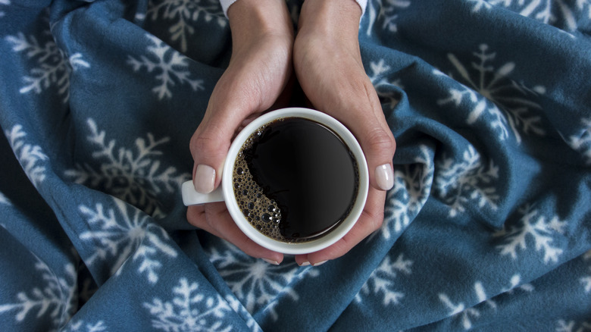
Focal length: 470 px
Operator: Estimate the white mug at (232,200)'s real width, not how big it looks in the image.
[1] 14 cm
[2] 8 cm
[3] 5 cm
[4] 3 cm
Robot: 2
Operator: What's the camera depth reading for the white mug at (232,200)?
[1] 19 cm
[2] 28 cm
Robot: 2
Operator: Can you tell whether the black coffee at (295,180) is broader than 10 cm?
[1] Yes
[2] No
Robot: 2
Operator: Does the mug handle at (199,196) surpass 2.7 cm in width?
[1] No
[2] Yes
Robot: 1
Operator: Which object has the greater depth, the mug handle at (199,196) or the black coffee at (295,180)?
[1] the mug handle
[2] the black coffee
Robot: 2
